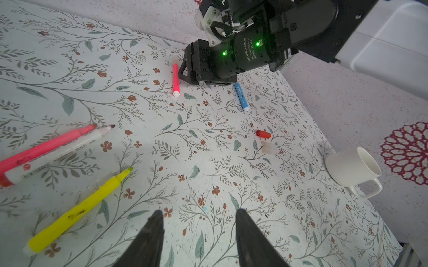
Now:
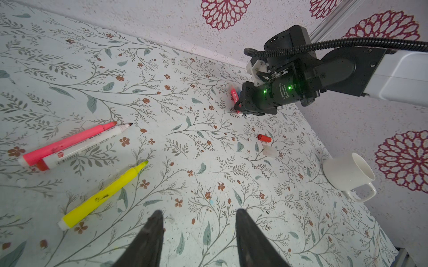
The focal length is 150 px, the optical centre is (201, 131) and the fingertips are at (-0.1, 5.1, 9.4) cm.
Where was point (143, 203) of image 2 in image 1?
[127, 216]
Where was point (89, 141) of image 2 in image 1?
[63, 149]
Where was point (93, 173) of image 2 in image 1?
[68, 185]
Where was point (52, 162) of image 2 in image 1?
[17, 177]
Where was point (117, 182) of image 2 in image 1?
[96, 193]
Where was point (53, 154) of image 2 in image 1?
[18, 166]
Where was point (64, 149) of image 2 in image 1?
[32, 160]
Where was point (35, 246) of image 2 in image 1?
out of view
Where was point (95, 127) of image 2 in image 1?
[71, 132]
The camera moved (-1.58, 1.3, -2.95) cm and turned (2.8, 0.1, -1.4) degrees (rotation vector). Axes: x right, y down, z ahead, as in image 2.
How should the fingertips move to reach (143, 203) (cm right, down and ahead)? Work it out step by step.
Match in image 1: (127, 216)
Lens distortion: small
Without the rotation = (127, 216) rotated by (-2.8, -0.1, 1.4) degrees = (122, 224)
Parallax in x = 122 - 143 = -21 px
Pixels from centre = 122 - 201 = -79 px
Depth = (focal length × move right - pixels from centre × move ahead) / parallax = (150 × (-1.58) - (-79) × (-2.95)) / (-21) = (-237 - 233.05) / (-21) = -470.05 / (-21) = 22.4 cm
Right of the camera ≈ -8.6 cm
Down from the camera ≈ 10.0 cm
From the fingertips = (right, down, depth) - fingertips = (-8.6, 10.0, 22.4) - (-0.1, 5.1, 9.4) = (-8.5, 4.9, 13.0) cm
Would the fingertips close on that exact spot? no
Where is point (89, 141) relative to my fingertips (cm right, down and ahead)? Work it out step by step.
Match in image 1: (63, 149)
Lens distortion: small
Without the rotation = (63, 149) rotated by (-2.8, -0.1, 1.4) degrees = (61, 153)
Parallax in x = 61 - 89 = -28 px
Pixels from centre = 61 - 201 = -140 px
Depth = (focal length × move right - pixels from centre × move ahead) / parallax = (150 × (-1.58) - (-140) × (-2.95)) / (-28) = (-237 - 413) / (-28) = -650 / (-28) = 23.2 cm
Right of the camera ≈ -17.2 cm
Down from the camera ≈ 1.4 cm
From the fingertips = (right, down, depth) - fingertips = (-17.2, 1.4, 23.2) - (-0.1, 5.1, 9.4) = (-17.1, -3.7, 13.8) cm
Would the fingertips close on that exact spot? no
